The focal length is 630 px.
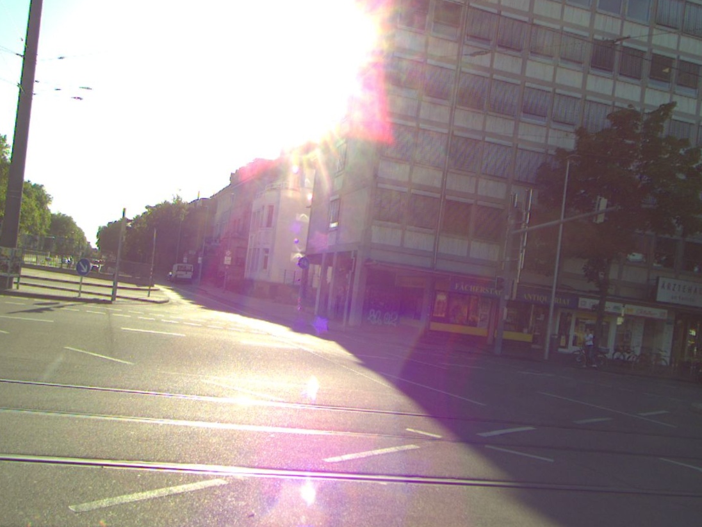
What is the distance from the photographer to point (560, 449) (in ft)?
26.9

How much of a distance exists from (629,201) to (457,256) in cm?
802

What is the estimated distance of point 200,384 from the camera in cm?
899

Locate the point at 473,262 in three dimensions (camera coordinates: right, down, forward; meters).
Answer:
(6.11, -0.03, 32.55)

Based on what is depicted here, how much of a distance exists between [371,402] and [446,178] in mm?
23767

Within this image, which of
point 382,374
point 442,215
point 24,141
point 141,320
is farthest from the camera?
point 442,215

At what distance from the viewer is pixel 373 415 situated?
8571 mm

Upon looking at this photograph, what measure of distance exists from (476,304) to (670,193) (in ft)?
33.0

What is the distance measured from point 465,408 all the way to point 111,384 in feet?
18.5

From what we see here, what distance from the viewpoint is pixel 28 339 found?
10706 mm

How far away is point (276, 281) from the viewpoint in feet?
177

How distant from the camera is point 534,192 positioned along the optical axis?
33.6 m

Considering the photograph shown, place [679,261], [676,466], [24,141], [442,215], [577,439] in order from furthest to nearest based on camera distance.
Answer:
[679,261] → [442,215] → [24,141] → [577,439] → [676,466]

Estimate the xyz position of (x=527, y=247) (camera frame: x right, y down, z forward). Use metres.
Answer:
(8.97, -0.79, 33.49)

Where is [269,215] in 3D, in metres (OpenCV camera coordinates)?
(-7.33, -4.08, 55.94)

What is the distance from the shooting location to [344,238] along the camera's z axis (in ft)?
112

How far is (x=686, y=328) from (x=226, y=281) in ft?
135

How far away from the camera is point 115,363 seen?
9.71 metres

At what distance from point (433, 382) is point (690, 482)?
20.9 ft

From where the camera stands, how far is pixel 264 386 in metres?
9.50

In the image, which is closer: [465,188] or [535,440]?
[535,440]

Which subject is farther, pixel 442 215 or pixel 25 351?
pixel 442 215
